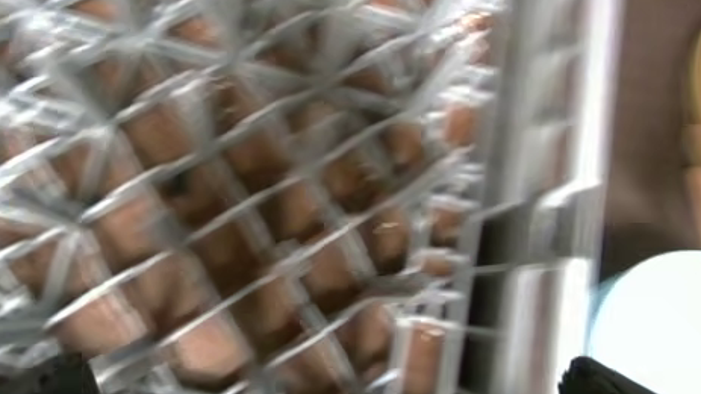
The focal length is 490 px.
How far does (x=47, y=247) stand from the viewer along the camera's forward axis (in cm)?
23.7

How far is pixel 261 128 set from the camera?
0.270 m

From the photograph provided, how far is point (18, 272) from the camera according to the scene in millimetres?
231

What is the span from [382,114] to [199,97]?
0.103 meters

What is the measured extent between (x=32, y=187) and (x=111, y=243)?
47 mm

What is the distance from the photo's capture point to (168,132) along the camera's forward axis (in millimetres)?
263

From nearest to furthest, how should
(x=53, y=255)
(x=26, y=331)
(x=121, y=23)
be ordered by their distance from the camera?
(x=26, y=331)
(x=53, y=255)
(x=121, y=23)

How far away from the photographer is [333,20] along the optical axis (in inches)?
11.28

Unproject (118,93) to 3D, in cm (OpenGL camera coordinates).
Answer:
(-12.3, 5.5, -25.6)

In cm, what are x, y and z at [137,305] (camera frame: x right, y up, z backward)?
(-10.8, -5.5, -24.2)

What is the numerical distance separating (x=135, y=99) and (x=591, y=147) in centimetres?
22.3

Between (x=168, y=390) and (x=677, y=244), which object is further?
(x=677, y=244)

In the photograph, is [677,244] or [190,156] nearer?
[190,156]

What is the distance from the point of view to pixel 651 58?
339 millimetres

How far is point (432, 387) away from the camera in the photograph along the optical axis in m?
0.263

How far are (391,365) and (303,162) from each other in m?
0.118

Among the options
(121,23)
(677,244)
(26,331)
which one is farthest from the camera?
(677,244)

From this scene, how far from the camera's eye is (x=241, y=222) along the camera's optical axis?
25.8 cm

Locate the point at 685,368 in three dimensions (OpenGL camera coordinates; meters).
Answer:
(0.182, -0.094, -0.273)

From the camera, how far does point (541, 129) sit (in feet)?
0.791

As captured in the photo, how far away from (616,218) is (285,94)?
21.5cm

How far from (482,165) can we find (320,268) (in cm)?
10.8

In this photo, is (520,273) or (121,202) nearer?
(520,273)
